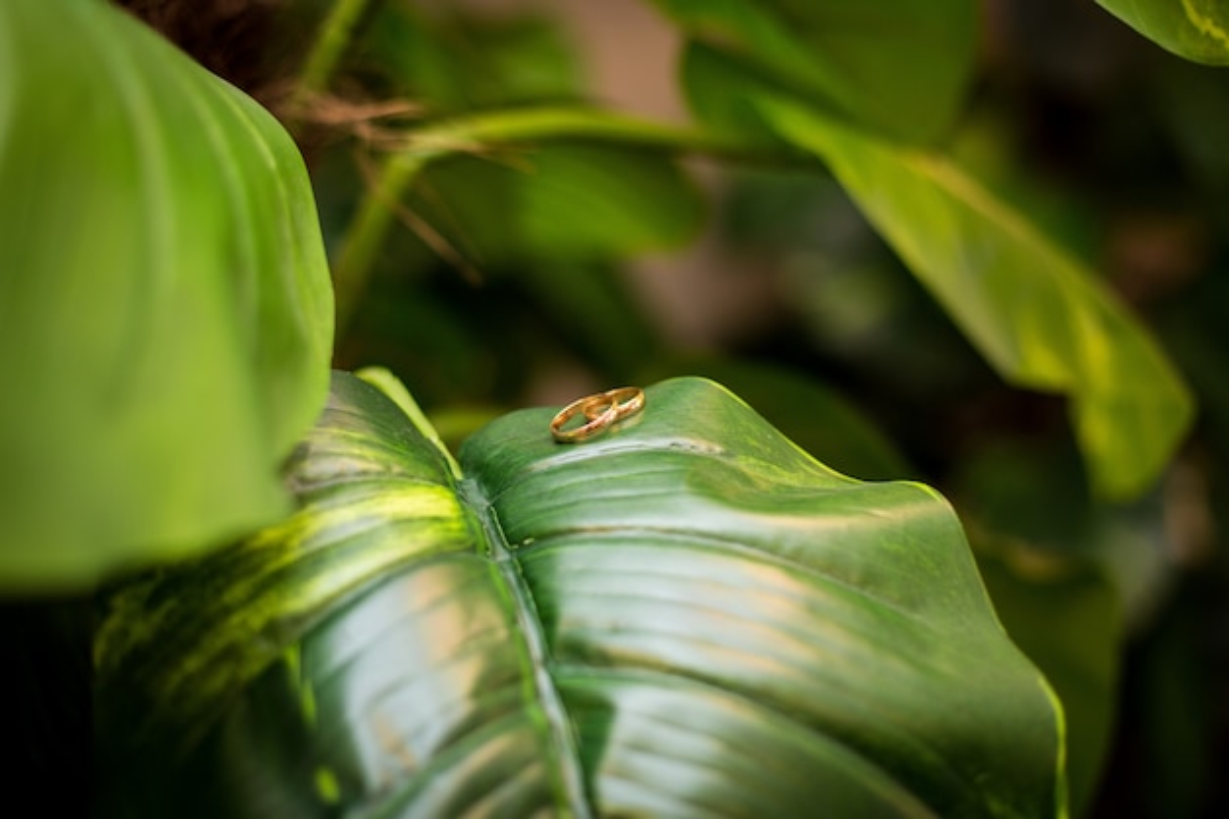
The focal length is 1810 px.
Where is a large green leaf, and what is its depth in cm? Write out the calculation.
Position in the image: (1012, 297)
Edges: (764, 97), (1173, 450)
Size in the image = sqrt((1173 - 764)^2 + (450 - 97)^2) = 540 px
Actual size: about 20.5 cm
Depth = focal length * actual size / size in the image = 1810 * 20.5 / 540 = 68.7 cm
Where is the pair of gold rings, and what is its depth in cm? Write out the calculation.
Position in the image: (595, 413)
Edges: (550, 433), (642, 393)
Size in the image = sqrt((642 - 550)^2 + (433 - 393)^2) = 100 px
Actual size: about 2.8 cm
Depth = focal length * actual size / size in the image = 1810 * 2.8 / 100 = 50.7 cm
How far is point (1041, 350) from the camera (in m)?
0.670
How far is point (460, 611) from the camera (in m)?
0.448
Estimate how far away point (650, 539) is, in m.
0.461
